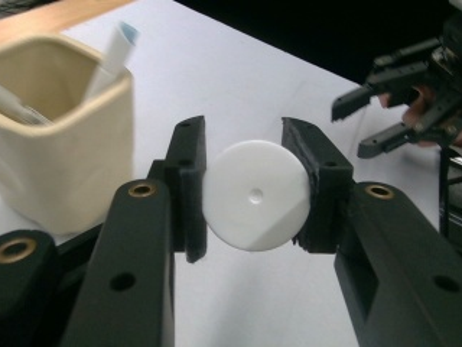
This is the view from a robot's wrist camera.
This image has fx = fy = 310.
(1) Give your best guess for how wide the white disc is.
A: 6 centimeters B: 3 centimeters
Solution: B
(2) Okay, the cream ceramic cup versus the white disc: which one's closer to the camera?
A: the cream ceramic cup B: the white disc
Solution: B
